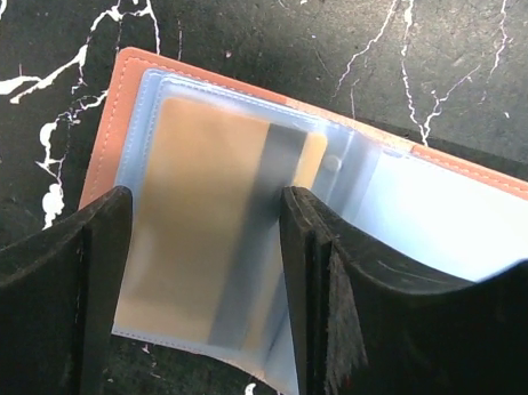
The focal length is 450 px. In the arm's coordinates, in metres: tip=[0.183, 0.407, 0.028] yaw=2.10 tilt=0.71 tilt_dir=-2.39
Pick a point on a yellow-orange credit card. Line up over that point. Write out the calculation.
Yellow-orange credit card: at (197, 210)
Spot straight below the gripper: (206, 194)
Error right in the picture ≈ -0.004 m
Error up in the picture ≈ -0.006 m
Picture right, in the arm's axes = (cos(yaw), sin(yaw)) = (cos(2.10), sin(2.10)) = (-0.505, 0.863)
Picture up, in the arm's axes = (-sin(yaw), cos(yaw)) = (-0.863, -0.505)
Move = error right * picture right + error up * picture up = -0.004 * (-0.505, 0.863) + (-0.006) * (-0.863, -0.505) = (0.007, 0.000) m
New position = tip + move = (0.183, 0.407) + (0.007, 0.000) = (0.190, 0.407) m
Distance to move = sqrt(0.007^2 + 0.000^2) = 0.007 m
Lined up before moving (within 0.02 m)? 0.007 < 0.02, so yes
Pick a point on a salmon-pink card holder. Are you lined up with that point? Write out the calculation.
Salmon-pink card holder: at (129, 71)
Spot straight below the gripper: (206, 194)
Error right in the picture ≈ -0.028 m
Error up in the picture ≈ 0.039 m
Picture right, in the arm's axes = (cos(yaw), sin(yaw)) = (cos(2.10), sin(2.10)) = (-0.505, 0.863)
Picture up, in the arm's axes = (-sin(yaw), cos(yaw)) = (-0.863, -0.505)
Move = error right * picture right + error up * picture up = -0.028 * (-0.505, 0.863) + 0.039 * (-0.863, -0.505) = (-0.020, -0.044) m
New position = tip + move = (0.183, 0.407) + (-0.020, -0.044) = (0.163, 0.363) m
Distance to move = sqrt((-0.020)^2 + (-0.044)^2) = 0.048 m
Lined up (within 0.02 m)? 0.048 >= 0.02, so no
